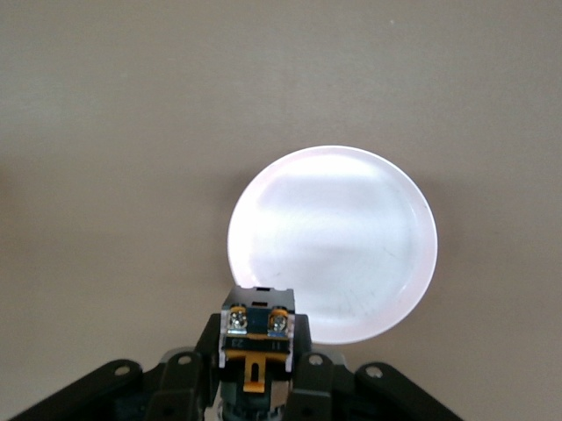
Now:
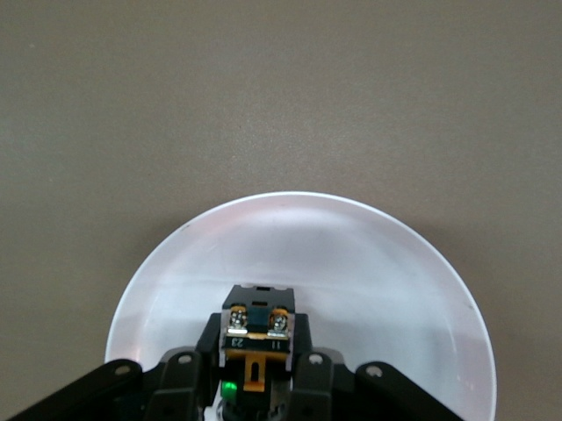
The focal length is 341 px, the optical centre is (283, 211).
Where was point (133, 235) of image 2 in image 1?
[235, 171]
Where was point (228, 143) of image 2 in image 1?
[290, 115]
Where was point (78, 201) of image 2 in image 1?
[202, 152]
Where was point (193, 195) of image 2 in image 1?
[270, 147]
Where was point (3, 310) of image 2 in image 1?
[161, 216]
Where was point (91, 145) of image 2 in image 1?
[208, 118]
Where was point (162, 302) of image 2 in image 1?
[255, 207]
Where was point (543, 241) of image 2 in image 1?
[472, 170]
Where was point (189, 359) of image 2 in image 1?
on the gripper
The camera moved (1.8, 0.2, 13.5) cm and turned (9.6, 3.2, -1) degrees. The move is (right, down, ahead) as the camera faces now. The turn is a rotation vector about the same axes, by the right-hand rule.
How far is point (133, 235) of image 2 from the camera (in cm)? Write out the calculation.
In image 1: (235, 171)
Lens distortion: small
Corrected for the turn = (235, 171) rotated by (-9.6, -3.2, 1) degrees = (216, 227)
Disparity in x = 216 − 133 = 83 px
Pixels from centre = 216 − 283 = -67 px
Depth = (focal length × move right − pixels from centre × move ahead) / disparity = (341 × 1.8 − (-67) × 13.5) / 83 = (613.8 − (-904.5)) / 83 = 1518.3 / 83 = 18.3 cm
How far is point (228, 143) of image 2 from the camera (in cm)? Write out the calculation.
In image 1: (290, 115)
Lens distortion: small
Corrected for the turn = (290, 115) rotated by (-9.6, -3.2, 1) degrees = (272, 174)
Disparity in x = 272 − 228 = 44 px
Pixels from centre = 272 − 283 = -11 px
Depth = (focal length × move right − pixels from centre × move ahead) / disparity = (341 × 1.8 − (-11) × 13.5) / 44 = (613.8 − (-148.5)) / 44 = 762.3 / 44 = 17.3 cm
